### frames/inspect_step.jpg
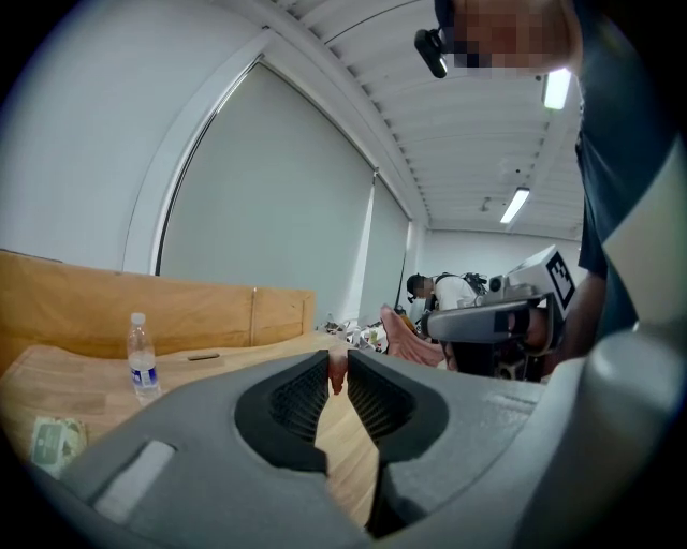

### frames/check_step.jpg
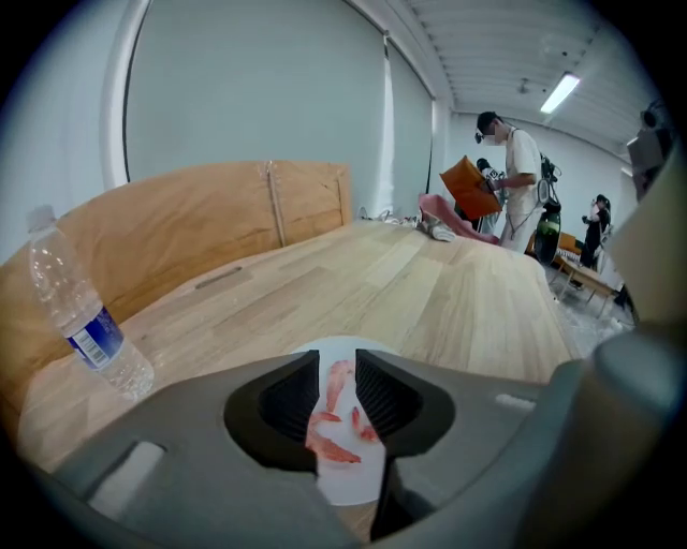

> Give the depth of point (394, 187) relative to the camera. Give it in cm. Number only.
160.8
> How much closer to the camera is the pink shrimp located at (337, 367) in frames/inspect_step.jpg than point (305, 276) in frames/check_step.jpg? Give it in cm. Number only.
23.4
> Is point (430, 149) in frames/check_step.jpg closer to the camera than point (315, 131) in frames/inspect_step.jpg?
No.
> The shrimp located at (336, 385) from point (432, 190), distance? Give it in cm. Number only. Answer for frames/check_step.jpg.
345.7
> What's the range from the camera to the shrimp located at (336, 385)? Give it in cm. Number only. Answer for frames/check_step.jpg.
13.9
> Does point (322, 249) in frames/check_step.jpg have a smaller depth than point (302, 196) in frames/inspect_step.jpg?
Yes.
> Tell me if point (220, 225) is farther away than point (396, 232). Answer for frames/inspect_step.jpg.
No.
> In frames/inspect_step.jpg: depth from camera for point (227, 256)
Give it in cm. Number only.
80.5
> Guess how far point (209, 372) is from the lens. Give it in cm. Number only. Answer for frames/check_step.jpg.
14.4
